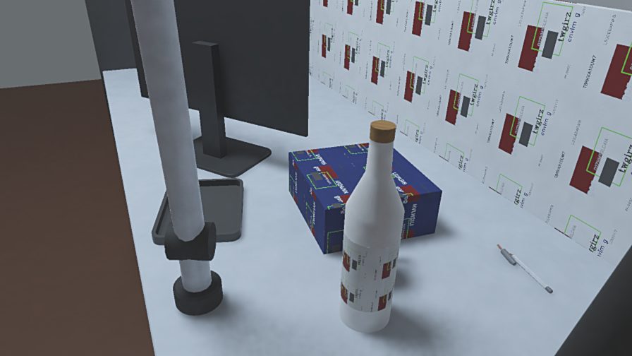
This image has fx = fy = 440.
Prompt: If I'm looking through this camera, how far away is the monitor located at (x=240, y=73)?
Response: 98.0 centimeters

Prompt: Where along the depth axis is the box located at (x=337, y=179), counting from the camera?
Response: 82.9 centimeters

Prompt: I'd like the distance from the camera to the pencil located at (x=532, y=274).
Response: 74.1 centimeters

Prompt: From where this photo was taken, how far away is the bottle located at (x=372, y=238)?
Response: 55.3 centimeters

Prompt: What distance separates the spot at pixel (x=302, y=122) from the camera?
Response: 95.3 centimeters

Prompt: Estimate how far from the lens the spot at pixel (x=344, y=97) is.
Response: 154.6 centimeters

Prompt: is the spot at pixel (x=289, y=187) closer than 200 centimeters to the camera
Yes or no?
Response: yes

